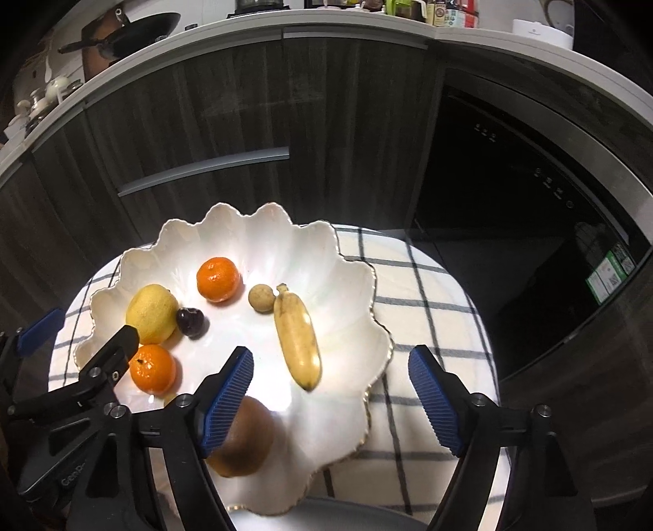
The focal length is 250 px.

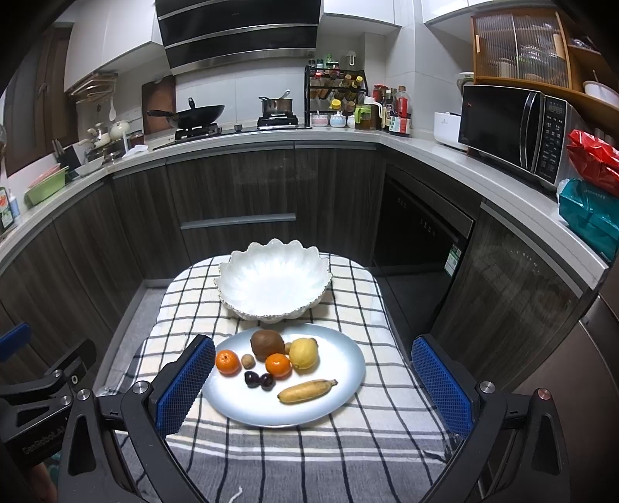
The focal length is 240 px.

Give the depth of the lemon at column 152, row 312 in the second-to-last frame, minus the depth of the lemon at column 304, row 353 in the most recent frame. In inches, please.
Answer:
-8.6 inches
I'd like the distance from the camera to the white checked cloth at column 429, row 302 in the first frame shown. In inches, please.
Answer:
10.2 inches
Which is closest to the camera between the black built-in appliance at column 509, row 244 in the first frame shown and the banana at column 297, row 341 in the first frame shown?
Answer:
the banana
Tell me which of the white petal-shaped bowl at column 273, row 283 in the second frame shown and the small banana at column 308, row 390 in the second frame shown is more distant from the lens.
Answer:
the white petal-shaped bowl
